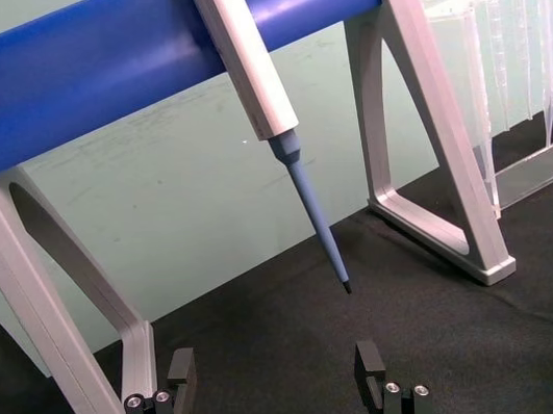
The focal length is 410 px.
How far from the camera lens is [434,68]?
265 mm

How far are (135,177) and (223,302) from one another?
355 mm

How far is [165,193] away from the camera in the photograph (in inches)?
27.12

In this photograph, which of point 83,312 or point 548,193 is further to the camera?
point 83,312

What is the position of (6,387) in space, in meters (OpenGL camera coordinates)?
(-0.411, -0.276, -0.609)

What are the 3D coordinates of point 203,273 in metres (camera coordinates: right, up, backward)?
(-0.137, -0.124, -0.767)

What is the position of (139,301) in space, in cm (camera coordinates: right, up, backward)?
(-25.0, -17.1, -73.9)

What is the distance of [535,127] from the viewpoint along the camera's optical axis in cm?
43.1

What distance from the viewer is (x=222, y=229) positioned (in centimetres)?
75.2

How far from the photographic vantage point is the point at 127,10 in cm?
22.5

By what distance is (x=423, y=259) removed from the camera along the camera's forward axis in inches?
13.36

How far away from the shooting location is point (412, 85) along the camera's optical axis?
0.899ft

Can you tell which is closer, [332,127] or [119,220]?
[119,220]

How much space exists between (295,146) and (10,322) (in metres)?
0.639

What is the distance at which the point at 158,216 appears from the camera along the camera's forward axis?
0.699 m

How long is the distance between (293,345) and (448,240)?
0.150 meters

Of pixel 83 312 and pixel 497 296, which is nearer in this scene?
pixel 497 296

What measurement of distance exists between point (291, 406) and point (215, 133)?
0.501 m

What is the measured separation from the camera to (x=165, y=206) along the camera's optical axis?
2.286ft

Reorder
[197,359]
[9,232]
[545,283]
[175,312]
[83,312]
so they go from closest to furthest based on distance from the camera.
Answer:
[9,232]
[545,283]
[197,359]
[175,312]
[83,312]

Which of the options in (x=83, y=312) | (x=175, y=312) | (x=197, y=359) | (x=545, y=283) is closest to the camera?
(x=545, y=283)

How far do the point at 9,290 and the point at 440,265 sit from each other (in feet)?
0.975

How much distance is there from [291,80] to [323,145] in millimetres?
132
